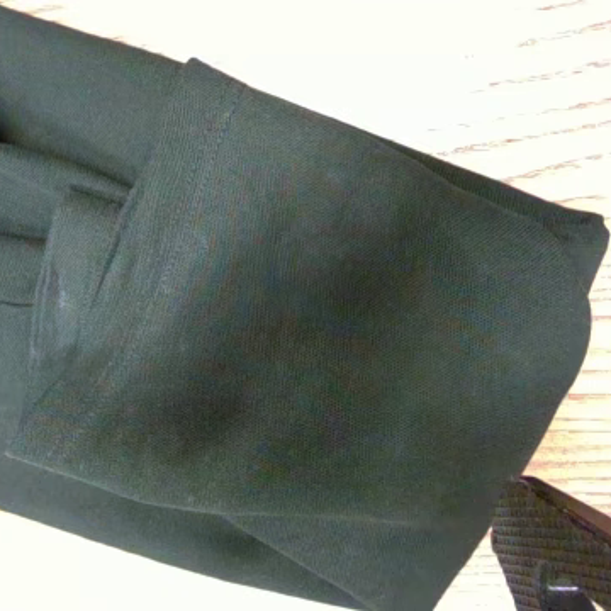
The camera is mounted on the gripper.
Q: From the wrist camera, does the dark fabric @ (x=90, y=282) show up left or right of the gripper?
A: left
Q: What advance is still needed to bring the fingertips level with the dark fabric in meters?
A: 0.106 m
